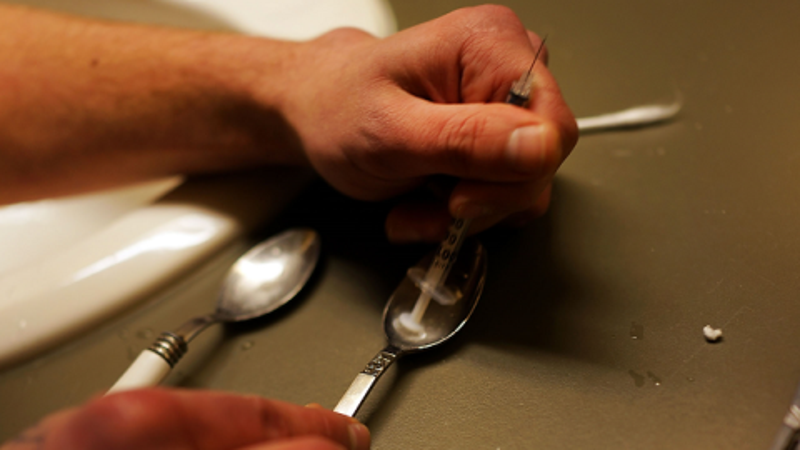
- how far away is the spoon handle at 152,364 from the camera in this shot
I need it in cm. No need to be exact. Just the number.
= 21
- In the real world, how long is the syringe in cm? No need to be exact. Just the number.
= 12
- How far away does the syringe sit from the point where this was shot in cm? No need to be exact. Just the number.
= 22
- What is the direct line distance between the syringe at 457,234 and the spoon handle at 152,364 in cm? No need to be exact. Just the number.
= 12
